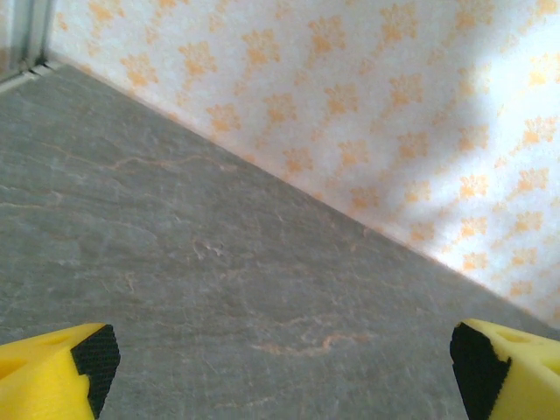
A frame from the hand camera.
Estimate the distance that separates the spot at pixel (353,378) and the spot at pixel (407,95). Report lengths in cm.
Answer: I get 40 centimetres.
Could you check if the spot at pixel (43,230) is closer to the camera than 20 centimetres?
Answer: No.
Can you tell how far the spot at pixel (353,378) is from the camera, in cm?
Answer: 38 centimetres.
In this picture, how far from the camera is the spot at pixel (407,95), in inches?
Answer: That's 20 inches.
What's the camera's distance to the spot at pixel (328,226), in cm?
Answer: 57 centimetres.
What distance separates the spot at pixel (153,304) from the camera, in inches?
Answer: It's about 13 inches away.
